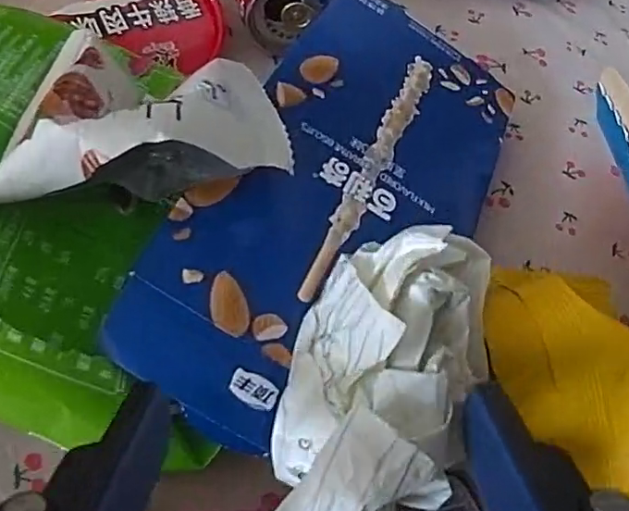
<question>Is the camera closer to the blue box at (321, 185) than to the crumpled tissue at (386, 353)?
Options: No | Yes</question>
<answer>No</answer>
<question>Camera-to-point at (402, 65) range?
Options: 7.6 cm | 21.1 cm | 12.6 cm</question>
<answer>21.1 cm</answer>
<question>Figure out whether the point at (178, 333) or the point at (393, 159) is nearer the camera.
Options: the point at (393, 159) | the point at (178, 333)</question>
<answer>the point at (178, 333)</answer>
<question>Distance of the crumpled tissue at (386, 353) relative to the blue box at (321, 185)?
Options: 4.7 cm | 7.7 cm</question>
<answer>7.7 cm</answer>
<question>Which is the closer of the two, the point at (318, 81) or the point at (606, 469)?
Options: the point at (606, 469) | the point at (318, 81)</question>
<answer>the point at (606, 469)</answer>
